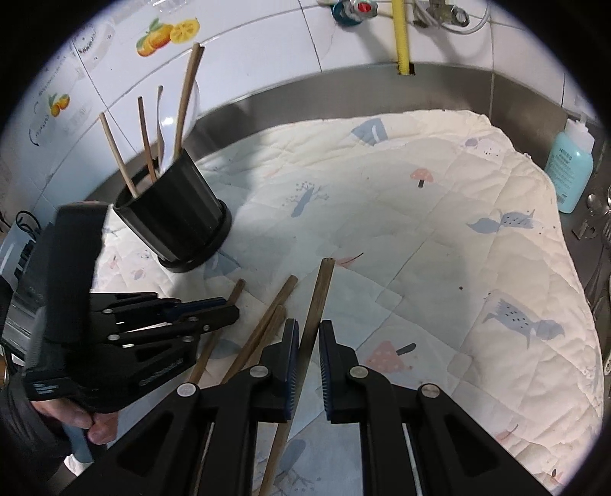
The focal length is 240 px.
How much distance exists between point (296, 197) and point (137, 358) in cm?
22.5

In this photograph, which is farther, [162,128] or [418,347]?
[162,128]

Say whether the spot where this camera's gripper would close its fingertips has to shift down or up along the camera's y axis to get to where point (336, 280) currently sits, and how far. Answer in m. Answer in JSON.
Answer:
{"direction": "up", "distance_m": 0.023}

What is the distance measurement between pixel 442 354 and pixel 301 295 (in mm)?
119

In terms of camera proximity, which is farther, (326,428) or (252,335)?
(252,335)

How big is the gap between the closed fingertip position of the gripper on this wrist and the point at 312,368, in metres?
0.047

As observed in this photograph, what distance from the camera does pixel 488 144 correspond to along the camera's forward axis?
0.215 m

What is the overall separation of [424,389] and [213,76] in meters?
0.388

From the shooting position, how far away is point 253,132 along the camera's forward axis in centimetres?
29.2

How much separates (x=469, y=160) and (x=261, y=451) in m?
0.365

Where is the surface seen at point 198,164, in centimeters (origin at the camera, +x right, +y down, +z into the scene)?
(-16.8, -15.4, 31.3)

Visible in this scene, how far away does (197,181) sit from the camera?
21.6 cm

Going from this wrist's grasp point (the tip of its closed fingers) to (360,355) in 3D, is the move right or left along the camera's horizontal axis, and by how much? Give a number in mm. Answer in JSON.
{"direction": "right", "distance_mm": 37}

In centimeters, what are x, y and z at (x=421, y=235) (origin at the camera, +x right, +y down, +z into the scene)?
(10.3, -2.5, 19.2)

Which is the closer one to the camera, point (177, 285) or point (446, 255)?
point (446, 255)

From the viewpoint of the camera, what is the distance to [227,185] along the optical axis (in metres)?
0.325

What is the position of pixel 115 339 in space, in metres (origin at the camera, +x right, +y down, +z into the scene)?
(-0.116, 0.047, 0.102)

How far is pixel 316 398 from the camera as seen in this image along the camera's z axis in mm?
142

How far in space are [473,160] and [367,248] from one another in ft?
0.629

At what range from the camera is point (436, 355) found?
5.27 inches

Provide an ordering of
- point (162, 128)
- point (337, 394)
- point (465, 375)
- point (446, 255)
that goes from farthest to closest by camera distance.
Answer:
point (162, 128) > point (446, 255) > point (465, 375) > point (337, 394)

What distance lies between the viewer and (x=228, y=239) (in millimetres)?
257

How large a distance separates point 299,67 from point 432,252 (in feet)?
0.965

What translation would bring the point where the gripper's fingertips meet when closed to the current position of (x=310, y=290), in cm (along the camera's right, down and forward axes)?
(0.2, -1.4, 6.3)

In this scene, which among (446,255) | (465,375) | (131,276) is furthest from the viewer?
(131,276)

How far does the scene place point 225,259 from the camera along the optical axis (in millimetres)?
241

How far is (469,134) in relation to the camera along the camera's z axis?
238mm
